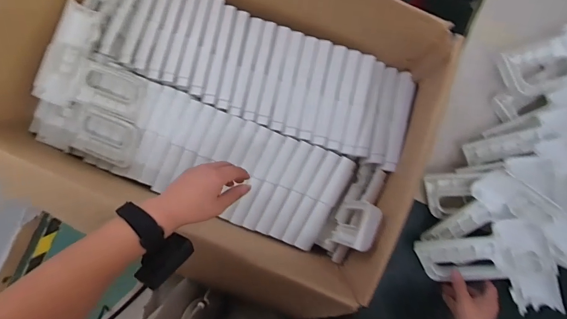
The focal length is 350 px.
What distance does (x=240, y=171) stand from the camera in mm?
476

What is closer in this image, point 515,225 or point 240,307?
point 515,225

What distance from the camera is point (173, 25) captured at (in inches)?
28.43

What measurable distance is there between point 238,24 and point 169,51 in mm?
155

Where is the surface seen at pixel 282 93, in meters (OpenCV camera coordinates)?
(-0.001, -0.138, 0.724)

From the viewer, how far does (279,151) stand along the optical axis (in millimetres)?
714

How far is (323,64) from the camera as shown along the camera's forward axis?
714mm

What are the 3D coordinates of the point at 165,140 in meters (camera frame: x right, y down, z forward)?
(-0.243, -0.040, 0.716)

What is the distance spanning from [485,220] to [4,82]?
0.830 meters

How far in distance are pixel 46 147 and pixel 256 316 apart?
0.527 m

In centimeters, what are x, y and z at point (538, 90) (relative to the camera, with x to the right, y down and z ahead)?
(45.4, -12.3, 62.1)

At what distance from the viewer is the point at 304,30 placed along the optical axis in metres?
0.712

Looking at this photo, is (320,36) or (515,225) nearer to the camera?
(515,225)

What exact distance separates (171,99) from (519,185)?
0.651m

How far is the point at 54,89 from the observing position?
68.0 cm

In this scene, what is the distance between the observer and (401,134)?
0.703 m

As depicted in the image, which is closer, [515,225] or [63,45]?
[515,225]

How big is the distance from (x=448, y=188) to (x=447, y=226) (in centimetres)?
6.5

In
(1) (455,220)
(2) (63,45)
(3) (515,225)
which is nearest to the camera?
(3) (515,225)

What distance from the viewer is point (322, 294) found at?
492mm

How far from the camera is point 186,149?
0.709 metres

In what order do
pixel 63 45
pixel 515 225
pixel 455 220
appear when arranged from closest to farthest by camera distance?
1. pixel 515 225
2. pixel 455 220
3. pixel 63 45

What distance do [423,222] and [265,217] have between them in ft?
0.983
